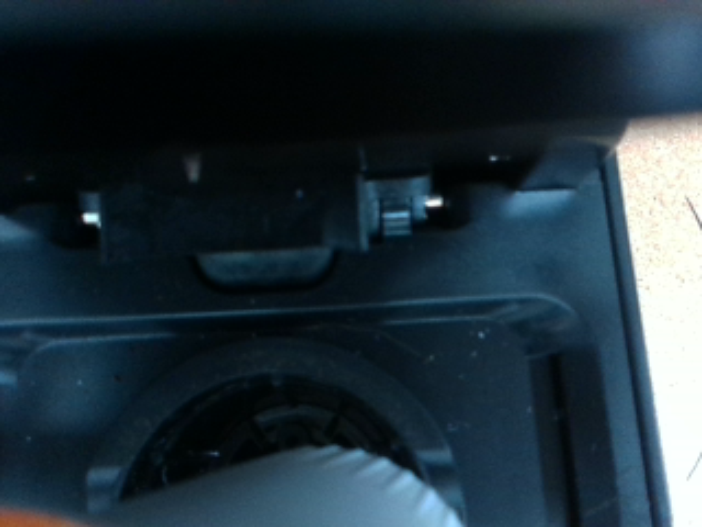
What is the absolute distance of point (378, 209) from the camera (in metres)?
0.107

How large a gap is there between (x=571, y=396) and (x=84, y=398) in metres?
0.079

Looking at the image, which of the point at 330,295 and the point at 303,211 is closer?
the point at 303,211

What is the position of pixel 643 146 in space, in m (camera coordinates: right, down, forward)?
(0.168, -0.070, 0.404)

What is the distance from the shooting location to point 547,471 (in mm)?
109

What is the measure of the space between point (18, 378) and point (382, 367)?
60 mm

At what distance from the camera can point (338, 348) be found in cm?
10.6

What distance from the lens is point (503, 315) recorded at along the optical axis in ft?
0.371

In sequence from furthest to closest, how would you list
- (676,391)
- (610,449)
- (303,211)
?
(676,391) → (610,449) → (303,211)

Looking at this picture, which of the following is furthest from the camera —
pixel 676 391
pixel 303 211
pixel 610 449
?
pixel 676 391

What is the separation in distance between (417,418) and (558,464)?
0.084ft

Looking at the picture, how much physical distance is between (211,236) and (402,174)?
3.3 cm

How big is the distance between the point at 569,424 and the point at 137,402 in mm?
68

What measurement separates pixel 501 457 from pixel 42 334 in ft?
0.253

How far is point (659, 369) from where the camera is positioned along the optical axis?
37.5 cm

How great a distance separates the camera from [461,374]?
11.3cm

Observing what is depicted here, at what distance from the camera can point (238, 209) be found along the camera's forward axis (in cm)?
7.9

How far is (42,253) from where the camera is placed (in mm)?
107

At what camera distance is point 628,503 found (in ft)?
0.330

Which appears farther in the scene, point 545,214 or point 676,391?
point 676,391

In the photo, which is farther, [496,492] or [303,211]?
[496,492]

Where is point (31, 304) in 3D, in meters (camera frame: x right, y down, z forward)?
(-0.051, 0.006, 0.106)

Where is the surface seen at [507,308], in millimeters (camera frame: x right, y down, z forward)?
(24, 8, 111)
